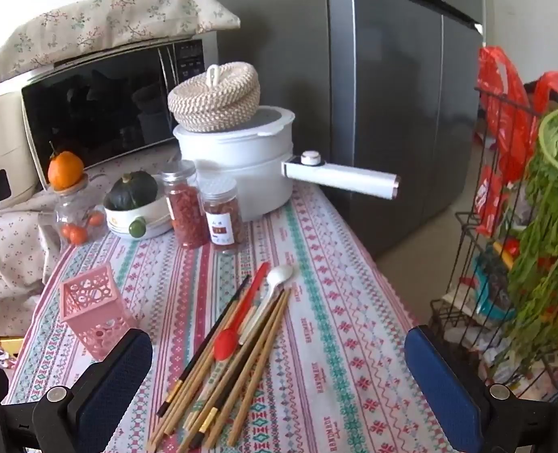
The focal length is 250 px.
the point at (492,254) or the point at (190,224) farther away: The point at (190,224)
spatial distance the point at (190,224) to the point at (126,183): 17.0 cm
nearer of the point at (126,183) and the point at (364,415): The point at (364,415)
